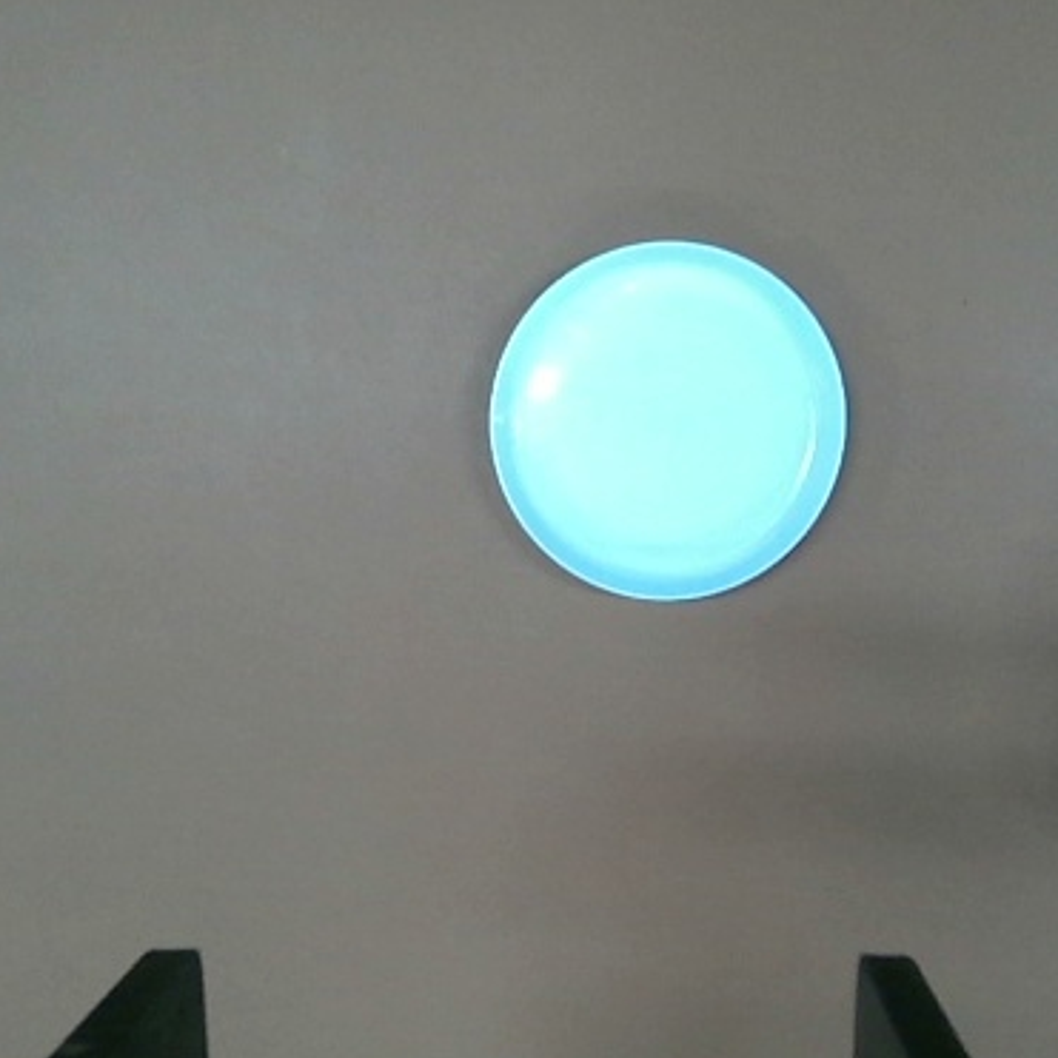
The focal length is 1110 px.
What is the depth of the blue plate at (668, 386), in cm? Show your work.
True size ~ 18.6 cm
Edges: (668, 243), (668, 600)
Size in pixels = 600 - 243 = 357 px
Depth = focal length * true size / size in pixels = 1110 * 18.6 / 357 = 57.8 cm
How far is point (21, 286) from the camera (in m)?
0.592
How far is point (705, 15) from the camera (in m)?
0.569
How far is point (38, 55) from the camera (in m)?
0.577
